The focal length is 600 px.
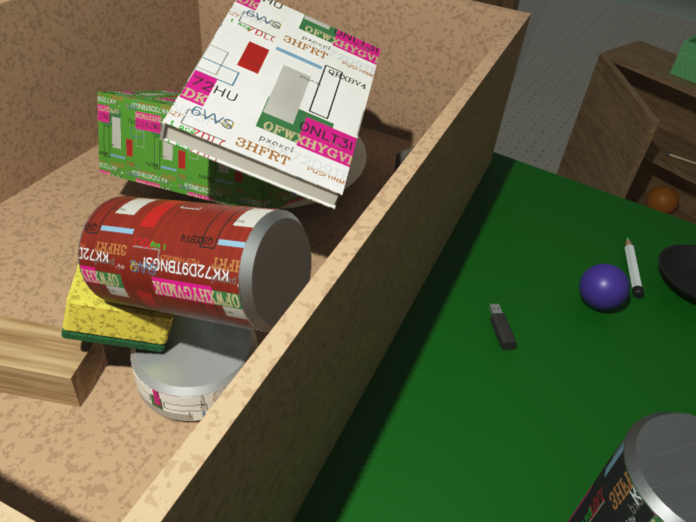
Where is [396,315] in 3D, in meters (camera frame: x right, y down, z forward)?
(0.037, 0.041, 0.460)

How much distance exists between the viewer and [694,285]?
55.8 centimetres

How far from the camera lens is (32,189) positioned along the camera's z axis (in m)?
0.59

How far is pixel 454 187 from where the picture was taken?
0.52 meters

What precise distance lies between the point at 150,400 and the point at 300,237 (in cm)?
16.2

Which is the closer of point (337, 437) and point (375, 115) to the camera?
point (337, 437)

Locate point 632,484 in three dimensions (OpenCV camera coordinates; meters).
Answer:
(0.134, 0.105, 0.283)

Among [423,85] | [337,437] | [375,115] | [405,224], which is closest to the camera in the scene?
[405,224]

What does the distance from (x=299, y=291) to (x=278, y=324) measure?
0.09 m

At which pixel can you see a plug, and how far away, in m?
(501,328), 0.487 m

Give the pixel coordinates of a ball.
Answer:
[604,286]

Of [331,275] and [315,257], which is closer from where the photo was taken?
[331,275]

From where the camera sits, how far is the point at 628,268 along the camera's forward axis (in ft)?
1.86

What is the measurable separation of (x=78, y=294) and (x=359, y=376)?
186 mm

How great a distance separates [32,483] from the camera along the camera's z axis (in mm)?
366

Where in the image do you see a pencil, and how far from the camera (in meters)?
[633,270], 0.560 meters

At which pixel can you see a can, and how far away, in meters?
[197,259], 0.306 meters

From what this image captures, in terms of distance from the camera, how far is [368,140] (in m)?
0.71

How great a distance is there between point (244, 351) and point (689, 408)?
333 mm

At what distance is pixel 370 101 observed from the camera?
0.71 metres

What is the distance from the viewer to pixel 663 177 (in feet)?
5.29
